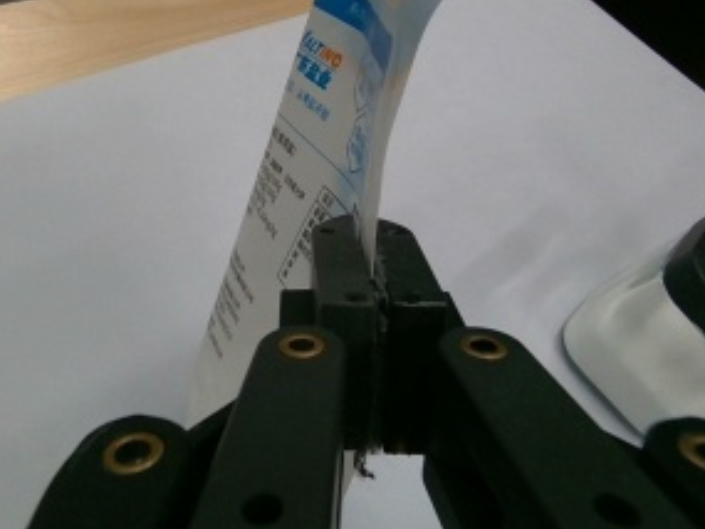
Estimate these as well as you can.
Point (693,132) is at a depth of 46.7 cm.
From the lens, point (679,53) is about 66.9 cm away.
Point (25,105) is more remote from the camera than point (55,320) by 4.4 cm.
